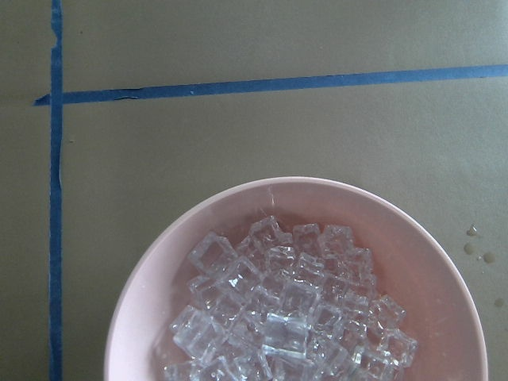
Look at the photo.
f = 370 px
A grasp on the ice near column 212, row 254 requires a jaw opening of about 1.1 in.
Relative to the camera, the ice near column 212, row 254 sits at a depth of 10.1 in.
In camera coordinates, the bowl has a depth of 9.0 in.
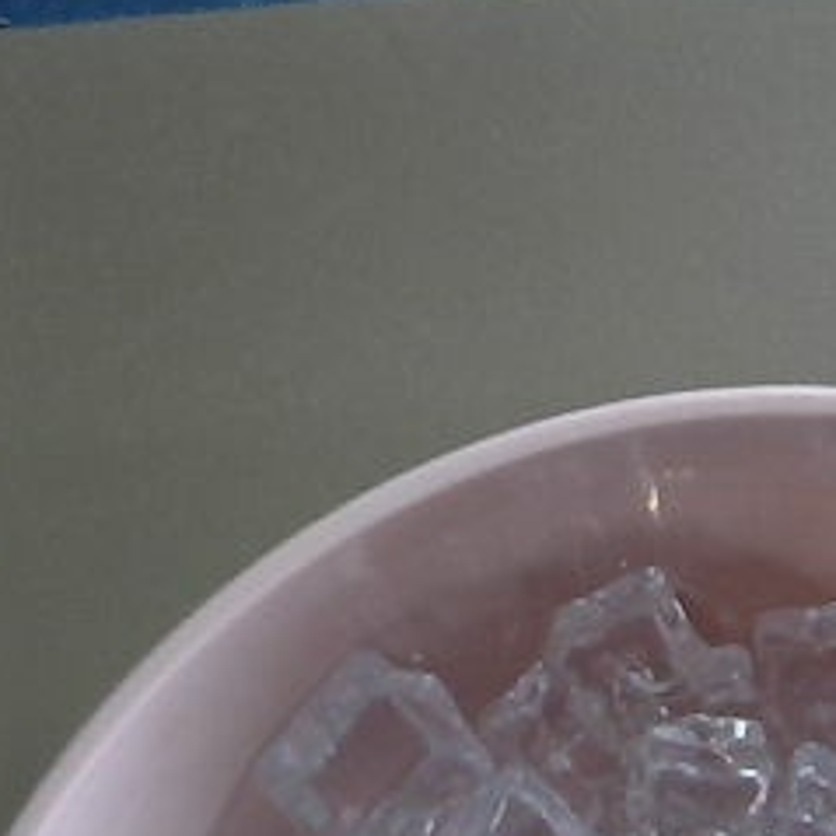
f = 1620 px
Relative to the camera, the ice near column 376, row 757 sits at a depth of 9.3 in.
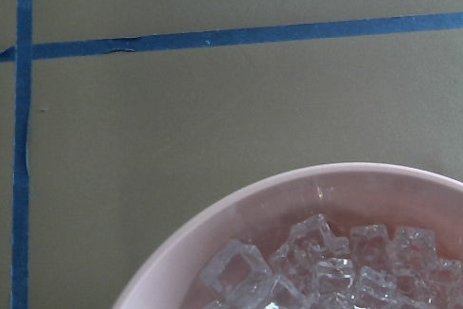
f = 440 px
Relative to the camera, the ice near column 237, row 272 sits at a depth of 8.4 in.
